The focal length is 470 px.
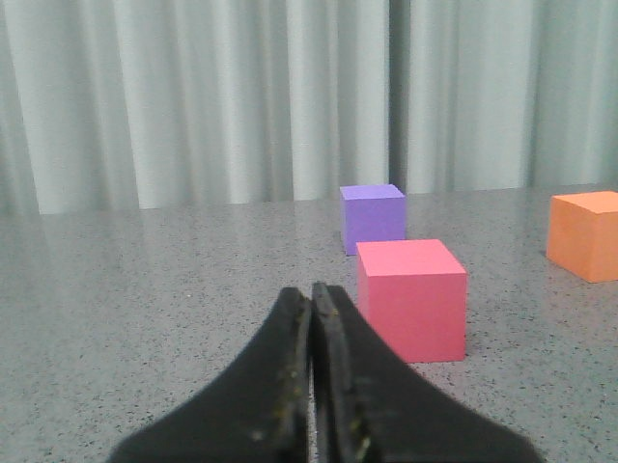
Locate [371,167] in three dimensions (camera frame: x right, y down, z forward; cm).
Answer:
(9.4, -6.5, 72.4)

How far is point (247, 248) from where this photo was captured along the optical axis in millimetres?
523

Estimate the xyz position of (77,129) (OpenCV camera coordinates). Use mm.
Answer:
(-342, -118, 703)

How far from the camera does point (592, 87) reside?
0.70 meters

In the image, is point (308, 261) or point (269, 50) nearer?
point (308, 261)

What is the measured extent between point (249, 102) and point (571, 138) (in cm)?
49.7

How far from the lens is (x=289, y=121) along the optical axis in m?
0.71

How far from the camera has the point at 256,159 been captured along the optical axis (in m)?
0.72

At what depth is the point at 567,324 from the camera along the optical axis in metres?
0.34

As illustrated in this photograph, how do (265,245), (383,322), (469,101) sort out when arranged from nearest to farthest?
(383,322) < (265,245) < (469,101)

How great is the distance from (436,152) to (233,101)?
31.8 cm

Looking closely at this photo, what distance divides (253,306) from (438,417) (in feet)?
1.10

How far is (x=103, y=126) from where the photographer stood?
71.6 centimetres

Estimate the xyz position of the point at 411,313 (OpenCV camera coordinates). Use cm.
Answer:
(6.3, 6.4, 29.3)

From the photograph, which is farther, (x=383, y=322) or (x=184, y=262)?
(x=184, y=262)

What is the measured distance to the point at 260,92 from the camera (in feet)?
2.31

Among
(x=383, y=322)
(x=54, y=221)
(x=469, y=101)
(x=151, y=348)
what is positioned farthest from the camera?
(x=469, y=101)

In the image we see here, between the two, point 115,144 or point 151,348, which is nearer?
point 151,348

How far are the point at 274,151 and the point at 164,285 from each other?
0.35 meters

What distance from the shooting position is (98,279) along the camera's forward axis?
0.46m

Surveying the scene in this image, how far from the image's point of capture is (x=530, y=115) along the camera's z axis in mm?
714

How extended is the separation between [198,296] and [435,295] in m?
0.21

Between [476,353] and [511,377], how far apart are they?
0.093 ft
